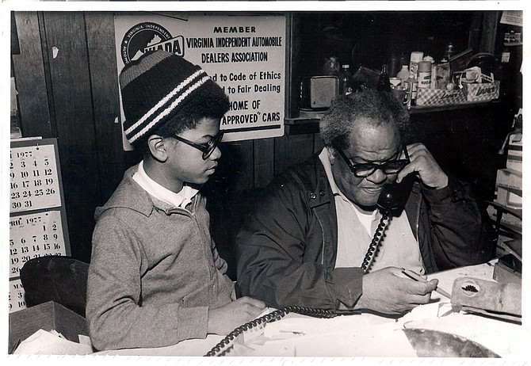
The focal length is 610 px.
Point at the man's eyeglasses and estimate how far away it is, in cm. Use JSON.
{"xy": [374, 167], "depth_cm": 148.4}
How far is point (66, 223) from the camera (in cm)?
159.2
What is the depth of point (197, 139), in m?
1.399
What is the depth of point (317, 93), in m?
1.737
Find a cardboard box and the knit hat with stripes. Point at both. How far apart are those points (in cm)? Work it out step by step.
Cardboard box: at (45, 322), depth ~ 137.4 cm
Knit hat with stripes: at (158, 90), depth ~ 132.0 cm
Gap in the image plane ~ 57.8 cm
Depth gap = 137.4 - 132.0 = 5.4 cm
Total distance = sqrt(gap in the image plane**2 + depth gap**2) = sqrt(57.8**2 + 5.4**2) = 58.1 cm
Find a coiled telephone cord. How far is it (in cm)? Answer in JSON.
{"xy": [266, 320], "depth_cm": 130.7}
